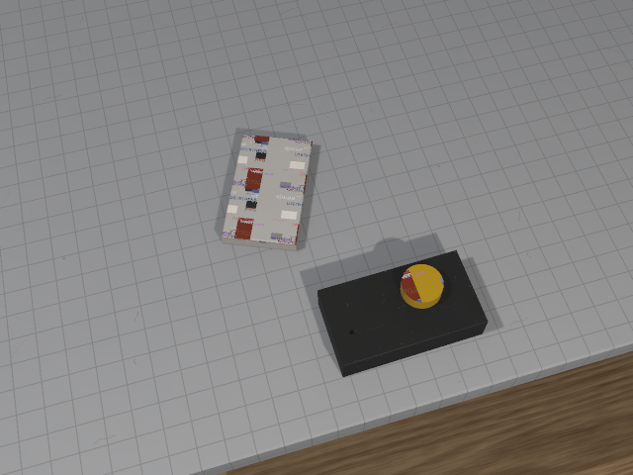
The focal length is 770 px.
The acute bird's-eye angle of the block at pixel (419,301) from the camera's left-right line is 17 degrees.
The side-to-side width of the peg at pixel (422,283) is 35 mm.
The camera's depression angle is 61 degrees.
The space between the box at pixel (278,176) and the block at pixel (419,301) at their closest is 55 mm.
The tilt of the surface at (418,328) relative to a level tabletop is 0 degrees.
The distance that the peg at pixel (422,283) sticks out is 13 mm.
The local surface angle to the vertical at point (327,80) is 90 degrees.
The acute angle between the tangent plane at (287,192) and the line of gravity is 90 degrees.
